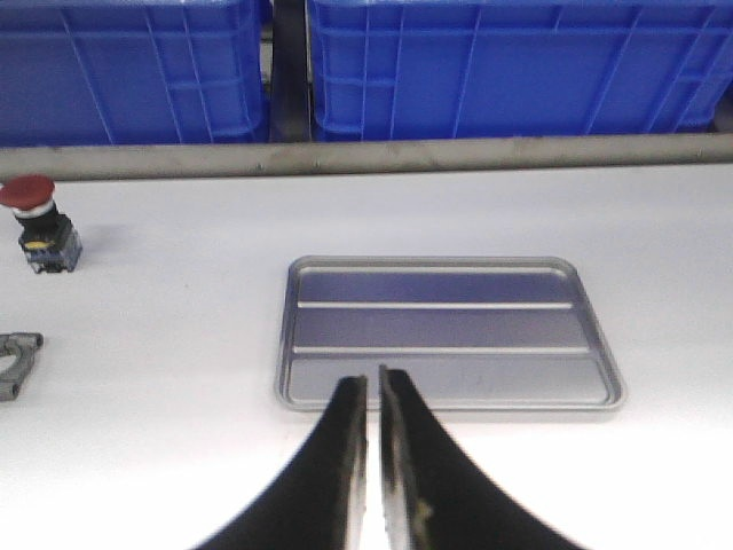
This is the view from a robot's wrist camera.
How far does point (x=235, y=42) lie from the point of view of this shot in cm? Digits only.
47.8
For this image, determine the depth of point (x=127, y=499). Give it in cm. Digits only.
33.1
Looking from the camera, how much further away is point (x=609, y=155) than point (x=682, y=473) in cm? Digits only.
23.7
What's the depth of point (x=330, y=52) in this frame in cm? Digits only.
49.2
